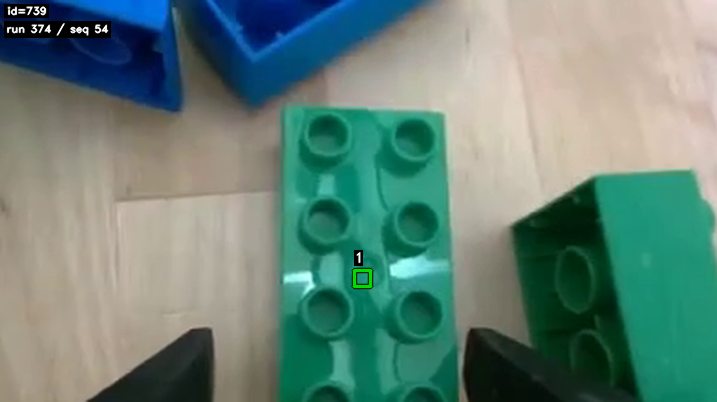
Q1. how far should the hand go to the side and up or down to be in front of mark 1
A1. right by 0.3 centimetres and up by 1.5 centimetres

